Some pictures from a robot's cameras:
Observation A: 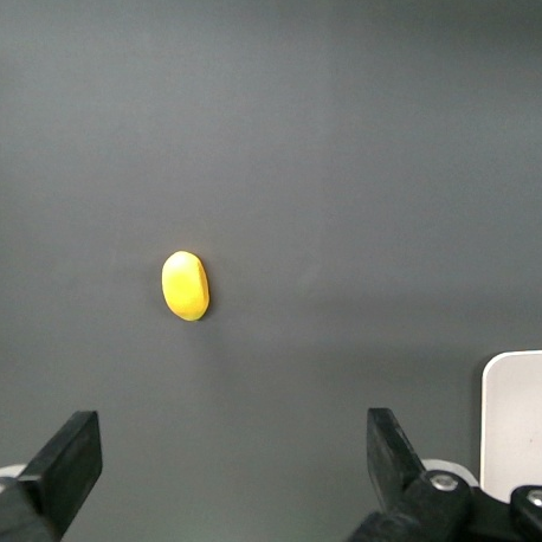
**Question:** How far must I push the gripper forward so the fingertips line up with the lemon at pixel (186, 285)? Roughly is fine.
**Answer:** Estimated 37 cm.

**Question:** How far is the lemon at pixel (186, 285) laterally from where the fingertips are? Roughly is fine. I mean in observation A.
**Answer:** Roughly 7 cm left for the lemon at pixel (186, 285).

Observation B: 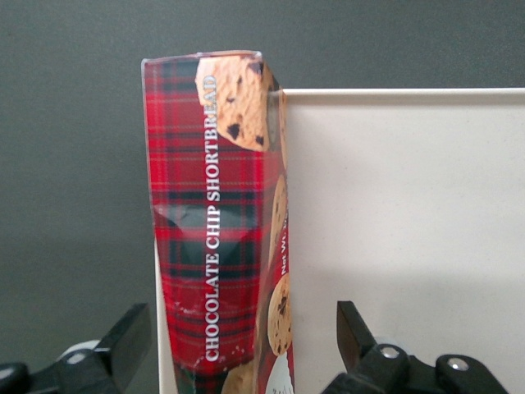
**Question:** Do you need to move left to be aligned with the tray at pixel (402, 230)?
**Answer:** no

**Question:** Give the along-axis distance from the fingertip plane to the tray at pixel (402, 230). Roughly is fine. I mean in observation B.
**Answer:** About 3 cm, forward only.

